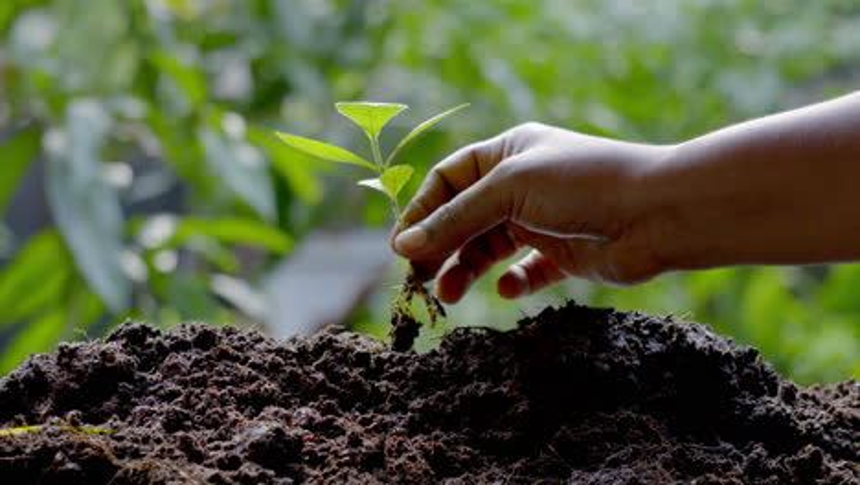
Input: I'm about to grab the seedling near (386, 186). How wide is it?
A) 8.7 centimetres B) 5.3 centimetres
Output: A)
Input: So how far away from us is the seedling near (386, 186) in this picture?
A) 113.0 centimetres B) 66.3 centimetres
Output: B)
